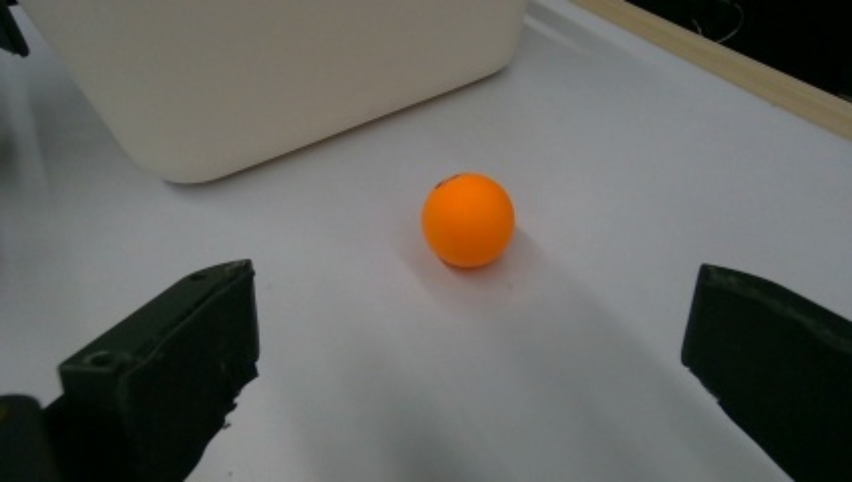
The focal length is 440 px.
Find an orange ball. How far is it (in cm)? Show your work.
Location: (467, 217)
Edges: (469, 173), (469, 268)
Span in the image = 268 - 173 = 95 px
Physical span ≈ 3.9 cm
Depth = focal length · physical span / span in the image = 440 · 3.9 / 95 = 18.1 cm
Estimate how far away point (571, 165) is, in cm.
24.4
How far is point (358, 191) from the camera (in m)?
0.227
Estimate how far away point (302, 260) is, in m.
0.198
